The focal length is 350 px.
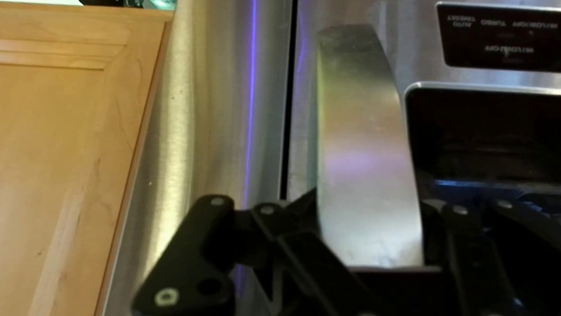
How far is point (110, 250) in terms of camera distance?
0.260 meters

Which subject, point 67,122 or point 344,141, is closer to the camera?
point 344,141

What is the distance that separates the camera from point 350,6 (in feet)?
0.759

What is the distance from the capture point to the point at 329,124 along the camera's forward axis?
157 millimetres

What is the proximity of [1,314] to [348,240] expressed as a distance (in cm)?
26.1

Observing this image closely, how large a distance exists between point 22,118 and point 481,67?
351 millimetres

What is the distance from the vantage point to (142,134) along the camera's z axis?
29.5 centimetres

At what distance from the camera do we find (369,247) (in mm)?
127

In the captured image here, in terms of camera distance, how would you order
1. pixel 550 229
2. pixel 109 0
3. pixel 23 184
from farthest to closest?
pixel 109 0, pixel 23 184, pixel 550 229

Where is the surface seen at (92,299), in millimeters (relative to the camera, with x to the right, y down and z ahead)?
(-131, 99, 248)

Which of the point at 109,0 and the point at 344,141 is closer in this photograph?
the point at 344,141

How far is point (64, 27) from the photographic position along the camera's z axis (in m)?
0.322

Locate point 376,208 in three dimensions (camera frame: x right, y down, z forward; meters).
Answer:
(0.037, 0.019, 0.134)

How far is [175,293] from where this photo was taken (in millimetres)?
87

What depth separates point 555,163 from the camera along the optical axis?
0.219 metres

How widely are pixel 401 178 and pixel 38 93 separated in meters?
0.318

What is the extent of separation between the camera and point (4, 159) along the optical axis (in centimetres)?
28.9

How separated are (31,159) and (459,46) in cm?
32.7

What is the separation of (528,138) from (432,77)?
7.8 cm

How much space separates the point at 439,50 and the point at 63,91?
0.302 m

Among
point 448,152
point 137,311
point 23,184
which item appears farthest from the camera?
point 23,184

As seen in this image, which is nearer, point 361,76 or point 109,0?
point 361,76

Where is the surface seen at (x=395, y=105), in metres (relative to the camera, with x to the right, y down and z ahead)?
(0.052, -0.024, 0.161)
